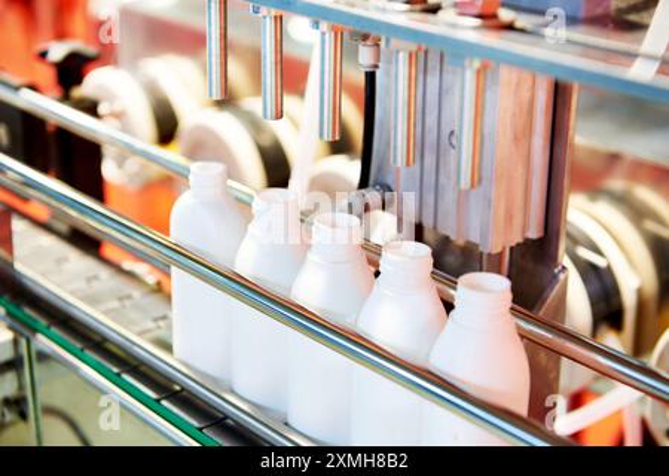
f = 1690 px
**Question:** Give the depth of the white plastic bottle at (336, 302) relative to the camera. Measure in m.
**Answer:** 1.148

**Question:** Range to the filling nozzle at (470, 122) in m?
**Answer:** 1.012

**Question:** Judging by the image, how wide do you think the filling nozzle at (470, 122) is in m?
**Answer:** 0.013

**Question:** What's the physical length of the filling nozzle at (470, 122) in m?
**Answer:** 0.078

